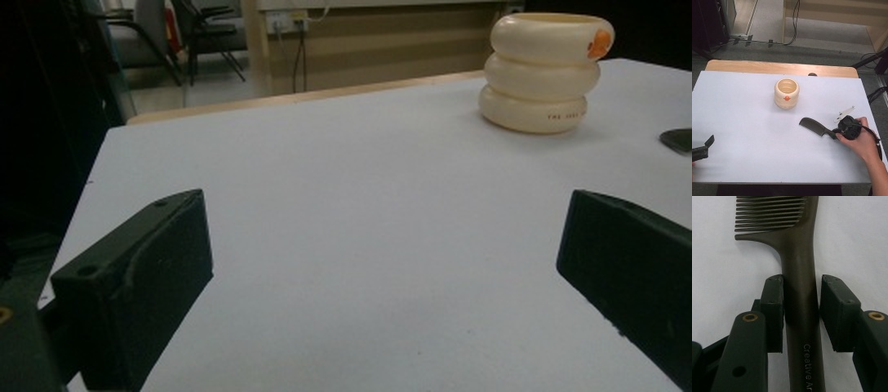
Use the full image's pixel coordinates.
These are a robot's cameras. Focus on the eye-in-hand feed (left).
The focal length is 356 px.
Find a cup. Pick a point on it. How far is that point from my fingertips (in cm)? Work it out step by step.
Where the fingertips would meet: pixel (377, 202), depth ≈ 11.2 cm
Cup: pixel (545, 74), depth ≈ 31.5 cm
Forward = object depth - fingertip depth = 31.5 - 11.2 = 20.3 cm
Right of the fingertips ≈ 16.9 cm
Down from the fingertips ≈ -11.1 cm
Total distance = √(forward² + right² + down²) = √(20.3² + 16.9² + (-11.1)²) = 28.7 cm
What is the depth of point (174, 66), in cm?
325.9
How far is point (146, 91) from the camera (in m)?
2.930
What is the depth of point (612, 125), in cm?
37.2
